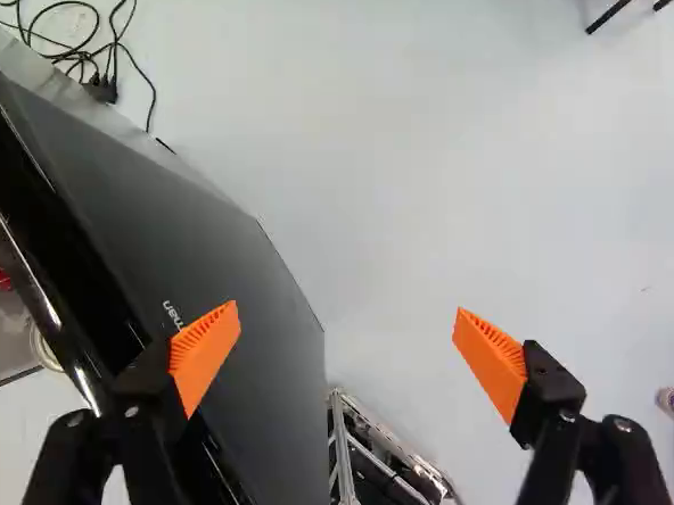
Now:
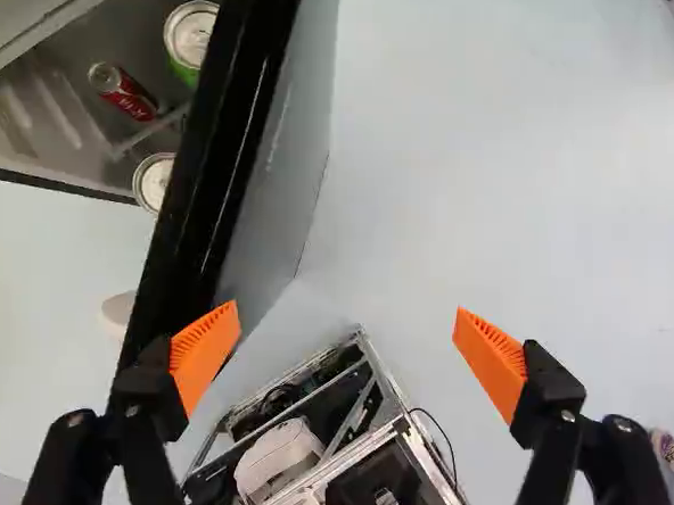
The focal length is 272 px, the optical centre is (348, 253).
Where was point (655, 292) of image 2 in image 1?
[624, 255]
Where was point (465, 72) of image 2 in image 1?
[370, 102]
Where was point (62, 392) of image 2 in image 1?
out of view
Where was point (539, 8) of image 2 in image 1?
[425, 16]
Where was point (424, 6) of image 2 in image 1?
[311, 50]
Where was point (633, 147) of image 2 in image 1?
[559, 121]
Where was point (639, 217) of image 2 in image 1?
[585, 187]
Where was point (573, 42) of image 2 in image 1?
[469, 39]
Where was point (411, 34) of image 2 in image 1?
[307, 82]
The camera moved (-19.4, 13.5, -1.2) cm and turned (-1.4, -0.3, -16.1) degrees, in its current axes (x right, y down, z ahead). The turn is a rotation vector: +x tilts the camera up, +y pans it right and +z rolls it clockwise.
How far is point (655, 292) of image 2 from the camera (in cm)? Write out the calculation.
Match in image 1: (624, 255)
Lens distortion: too large to triangulate
Estimated depth ~ 112.9 cm
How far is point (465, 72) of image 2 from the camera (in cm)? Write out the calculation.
Match in image 1: (370, 102)
Lens distortion: small
With the camera's turn undone = (370, 102) rotated by (1.4, 0.3, 16.1) degrees = (414, 106)
Disparity in x = 414 - 465 = -51 px
Pixels from centre = 414 - 348 = 66 px
Depth = (focal length * move right - pixels from centre * move ahead) / disparity = (272 * (-19.4) - 66 * (-1.2)) / (-51) = (-5276.8 - (-79.2)) / (-51) = -5197.6 / (-51) = 101.9 cm
